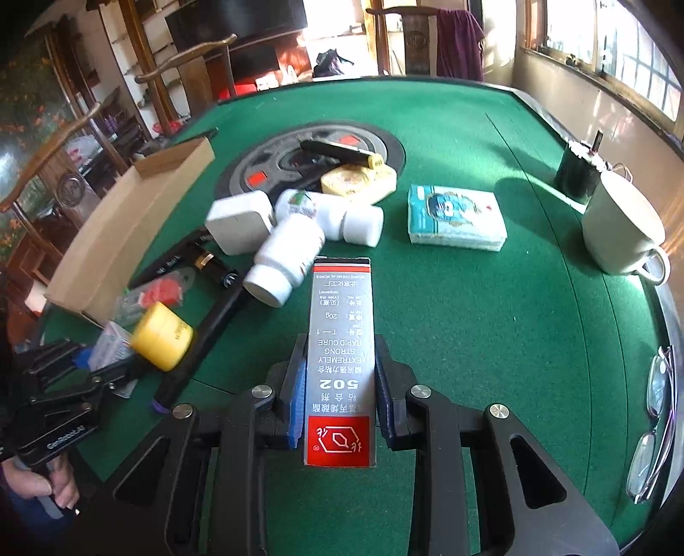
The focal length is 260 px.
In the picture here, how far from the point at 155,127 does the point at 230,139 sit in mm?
2637

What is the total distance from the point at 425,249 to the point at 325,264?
3.98 inches

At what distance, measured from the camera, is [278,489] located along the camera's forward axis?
11.1 centimetres

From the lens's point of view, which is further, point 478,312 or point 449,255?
point 449,255

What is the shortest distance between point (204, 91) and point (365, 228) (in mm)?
1025

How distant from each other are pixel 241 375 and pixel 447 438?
135 mm

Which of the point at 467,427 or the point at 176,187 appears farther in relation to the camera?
the point at 176,187

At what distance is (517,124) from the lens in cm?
30.8

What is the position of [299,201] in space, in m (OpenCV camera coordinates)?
(-0.029, -0.059, 0.191)

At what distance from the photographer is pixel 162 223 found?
0.884ft

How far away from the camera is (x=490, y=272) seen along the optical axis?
169 millimetres

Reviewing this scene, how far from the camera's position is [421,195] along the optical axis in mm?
195

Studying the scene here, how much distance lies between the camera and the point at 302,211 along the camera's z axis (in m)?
0.188

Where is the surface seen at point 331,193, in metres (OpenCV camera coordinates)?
(-0.006, -0.073, 0.214)

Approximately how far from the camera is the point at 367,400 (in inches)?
3.49

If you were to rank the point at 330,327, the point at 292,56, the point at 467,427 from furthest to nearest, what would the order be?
the point at 292,56 → the point at 330,327 → the point at 467,427

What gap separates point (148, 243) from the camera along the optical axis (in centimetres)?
24.8

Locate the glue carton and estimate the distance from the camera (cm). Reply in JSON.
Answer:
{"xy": [341, 355], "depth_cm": 9.8}
